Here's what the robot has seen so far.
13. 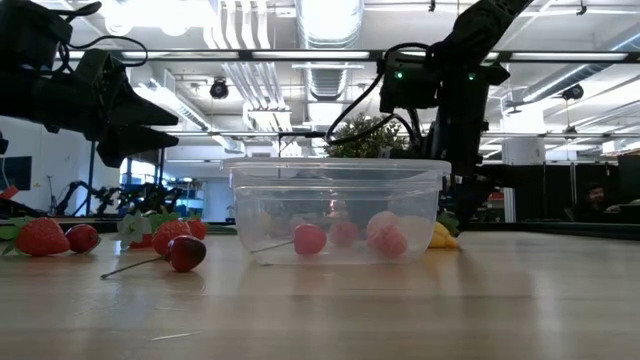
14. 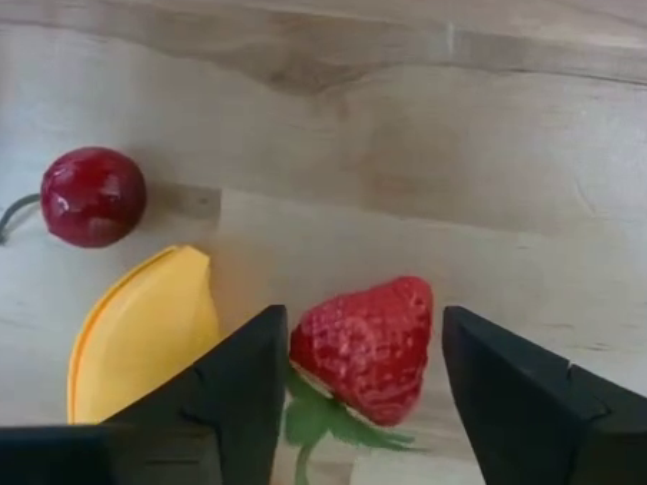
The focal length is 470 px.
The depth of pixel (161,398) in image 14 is 2.5 inches.
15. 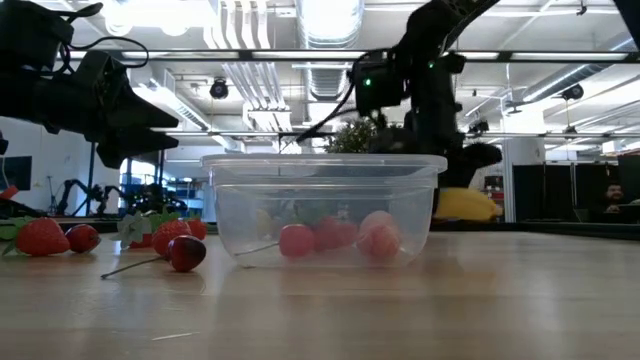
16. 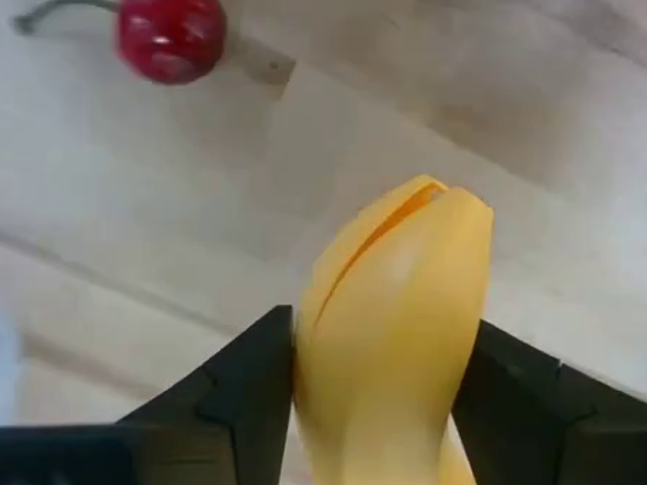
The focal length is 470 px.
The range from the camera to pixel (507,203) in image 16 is 5.2 inches.
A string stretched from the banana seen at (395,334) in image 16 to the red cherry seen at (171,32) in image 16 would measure 3.0 inches.
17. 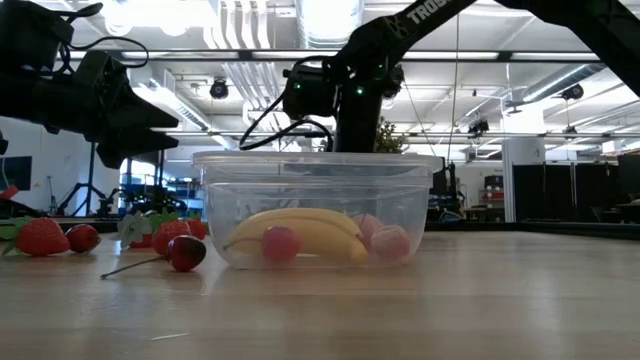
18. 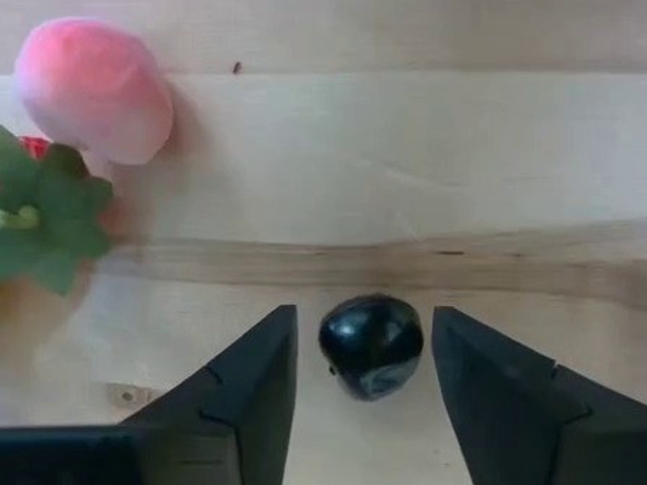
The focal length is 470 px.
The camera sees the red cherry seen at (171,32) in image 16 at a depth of 3.9 inches.
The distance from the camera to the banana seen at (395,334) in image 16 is 3.0 inches.
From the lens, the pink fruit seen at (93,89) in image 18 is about 4.4 inches away.
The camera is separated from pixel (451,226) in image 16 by 3.1 inches.
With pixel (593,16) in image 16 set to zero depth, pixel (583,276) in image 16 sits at 1.2 inches.
